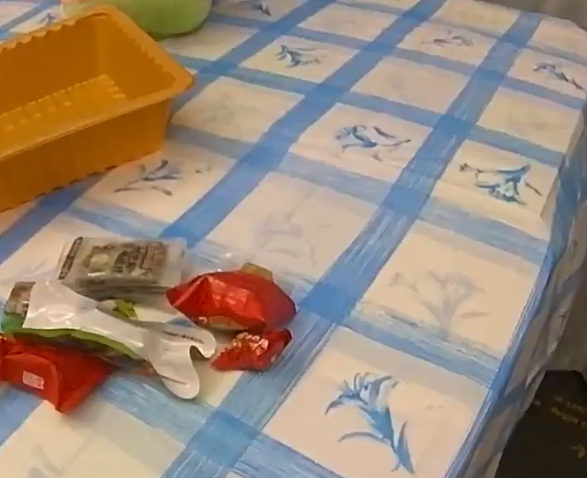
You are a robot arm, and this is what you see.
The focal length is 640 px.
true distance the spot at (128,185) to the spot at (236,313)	191 mm
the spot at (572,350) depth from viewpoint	1138 mm
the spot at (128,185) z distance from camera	491 mm
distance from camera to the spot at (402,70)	608 mm
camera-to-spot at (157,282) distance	383 mm
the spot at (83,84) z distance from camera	613 mm
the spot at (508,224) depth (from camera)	438 mm
